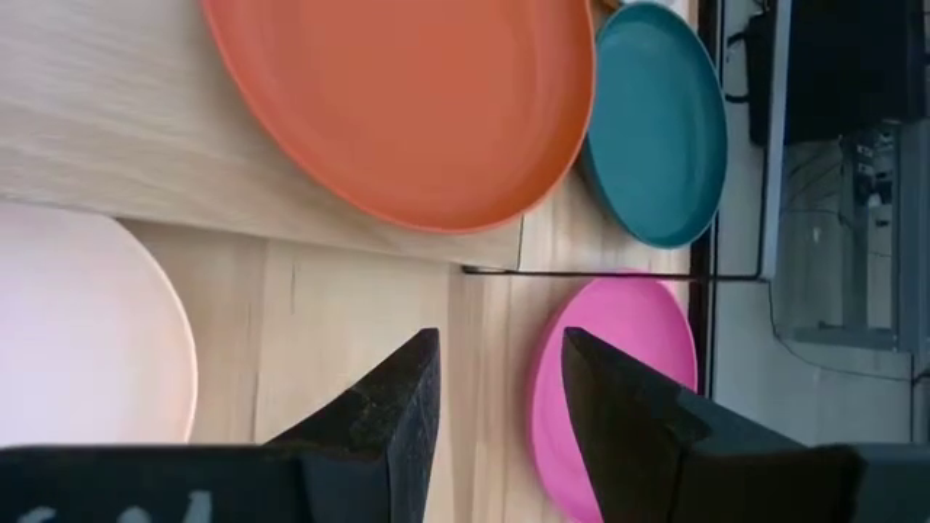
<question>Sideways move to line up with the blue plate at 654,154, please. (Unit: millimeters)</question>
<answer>Around 158 millimeters to the right.</answer>
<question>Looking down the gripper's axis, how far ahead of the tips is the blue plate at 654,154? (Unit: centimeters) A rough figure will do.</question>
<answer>Roughly 33 centimeters ahead of the tips.</answer>
